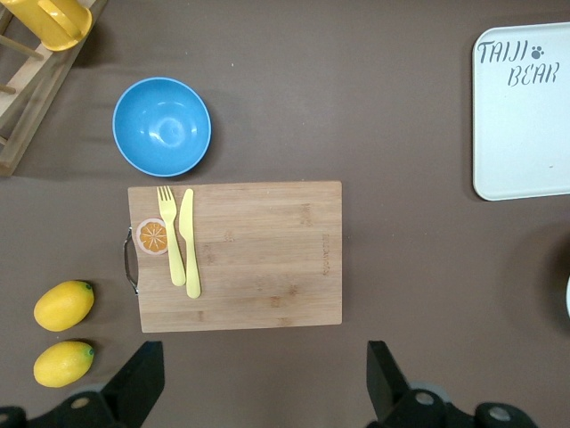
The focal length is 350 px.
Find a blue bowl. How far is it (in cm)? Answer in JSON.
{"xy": [161, 118], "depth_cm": 50.8}
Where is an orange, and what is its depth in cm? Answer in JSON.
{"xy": [151, 231], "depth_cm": 53.1}
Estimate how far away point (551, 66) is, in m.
0.536
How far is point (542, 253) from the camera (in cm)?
58.3
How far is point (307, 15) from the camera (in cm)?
51.2
